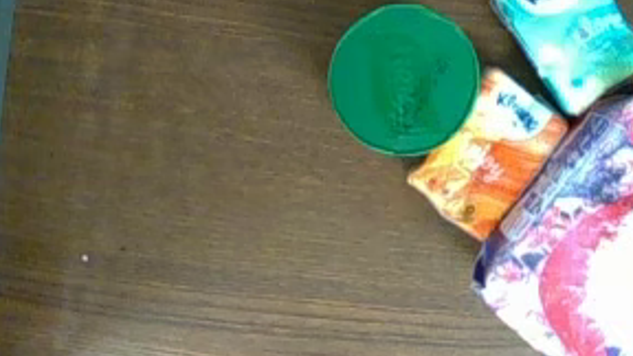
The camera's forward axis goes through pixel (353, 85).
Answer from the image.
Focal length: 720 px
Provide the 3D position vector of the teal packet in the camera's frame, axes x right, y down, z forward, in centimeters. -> [10.3, -3.8, 36.1]
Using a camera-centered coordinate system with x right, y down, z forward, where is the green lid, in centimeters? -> [2.2, -0.5, 30.9]
